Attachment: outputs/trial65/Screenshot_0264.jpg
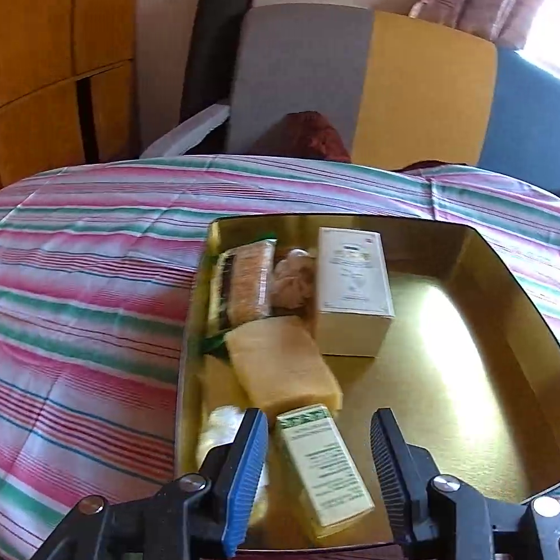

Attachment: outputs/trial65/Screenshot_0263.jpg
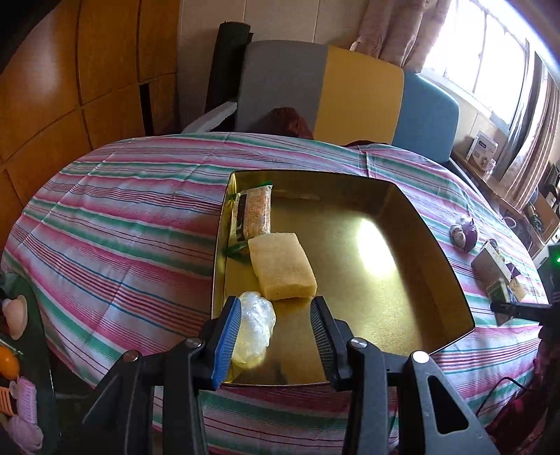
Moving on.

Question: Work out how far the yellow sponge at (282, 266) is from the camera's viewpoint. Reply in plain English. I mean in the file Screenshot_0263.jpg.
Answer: Roughly 21.2cm from the viewpoint.

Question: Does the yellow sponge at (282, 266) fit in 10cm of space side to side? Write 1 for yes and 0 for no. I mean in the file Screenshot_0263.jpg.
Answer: 1

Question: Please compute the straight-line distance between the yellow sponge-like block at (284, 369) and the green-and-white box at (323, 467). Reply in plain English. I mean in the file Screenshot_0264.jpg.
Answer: 6.8cm or so.

